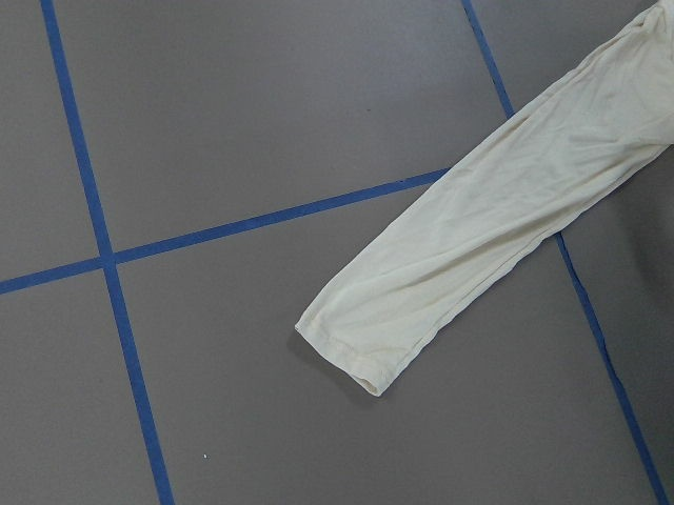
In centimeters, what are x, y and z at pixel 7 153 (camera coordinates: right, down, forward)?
(-27.3, -8.5, 40.4)

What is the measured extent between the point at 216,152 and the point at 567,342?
1.193 ft

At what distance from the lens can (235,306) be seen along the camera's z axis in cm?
40.9

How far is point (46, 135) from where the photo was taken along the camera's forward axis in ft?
1.352

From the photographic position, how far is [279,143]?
1.464 feet

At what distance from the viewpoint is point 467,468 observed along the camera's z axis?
41.4 cm

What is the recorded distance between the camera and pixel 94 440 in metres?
0.371

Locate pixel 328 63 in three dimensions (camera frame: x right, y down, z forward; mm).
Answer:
(-9, -185, 471)

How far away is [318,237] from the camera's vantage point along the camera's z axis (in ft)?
1.425

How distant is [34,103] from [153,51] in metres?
0.111

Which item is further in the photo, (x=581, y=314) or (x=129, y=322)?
(x=581, y=314)

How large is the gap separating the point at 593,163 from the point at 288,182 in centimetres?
31.0

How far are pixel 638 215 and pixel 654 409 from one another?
0.190 meters

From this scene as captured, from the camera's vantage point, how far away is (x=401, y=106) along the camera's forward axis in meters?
0.476

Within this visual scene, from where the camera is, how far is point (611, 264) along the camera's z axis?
18.81 inches

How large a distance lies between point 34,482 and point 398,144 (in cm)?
40.7

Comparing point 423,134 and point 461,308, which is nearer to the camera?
point 461,308

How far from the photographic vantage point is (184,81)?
443 millimetres

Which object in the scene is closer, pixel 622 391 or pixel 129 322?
pixel 129 322

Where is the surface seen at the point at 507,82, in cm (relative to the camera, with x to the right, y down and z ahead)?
(17.4, -17.8, 50.3)

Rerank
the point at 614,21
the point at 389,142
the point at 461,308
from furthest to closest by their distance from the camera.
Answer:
the point at 614,21 > the point at 389,142 > the point at 461,308

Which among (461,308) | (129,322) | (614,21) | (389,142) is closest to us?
(129,322)

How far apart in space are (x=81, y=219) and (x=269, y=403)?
0.216 m
